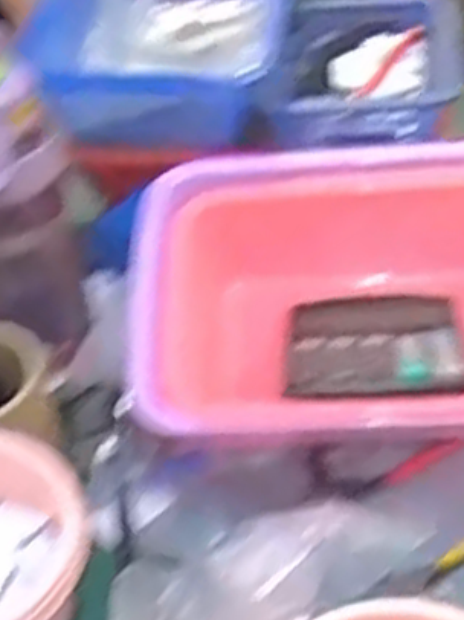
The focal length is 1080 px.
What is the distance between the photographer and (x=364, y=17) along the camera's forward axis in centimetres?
104.2

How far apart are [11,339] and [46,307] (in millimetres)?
85

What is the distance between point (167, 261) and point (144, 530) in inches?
7.03

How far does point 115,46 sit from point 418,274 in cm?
33.8

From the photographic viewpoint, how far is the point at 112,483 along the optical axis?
73.7cm

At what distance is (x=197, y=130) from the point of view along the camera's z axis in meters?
0.852

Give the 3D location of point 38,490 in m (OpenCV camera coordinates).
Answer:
(-0.113, 0.106, 0.623)

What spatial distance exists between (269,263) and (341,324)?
69 millimetres

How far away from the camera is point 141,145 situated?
880mm

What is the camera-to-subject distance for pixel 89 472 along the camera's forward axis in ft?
2.408

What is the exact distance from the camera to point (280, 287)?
31.22 inches

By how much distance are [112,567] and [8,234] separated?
9.75 inches

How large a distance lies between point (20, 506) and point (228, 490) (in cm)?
15.5

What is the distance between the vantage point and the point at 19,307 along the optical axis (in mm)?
805

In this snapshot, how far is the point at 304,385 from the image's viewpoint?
0.670m

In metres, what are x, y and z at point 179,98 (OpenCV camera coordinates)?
(-0.040, -0.159, 0.828)

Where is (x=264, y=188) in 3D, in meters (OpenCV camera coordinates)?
(0.023, -0.087, 0.790)

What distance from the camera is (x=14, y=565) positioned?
59.8cm
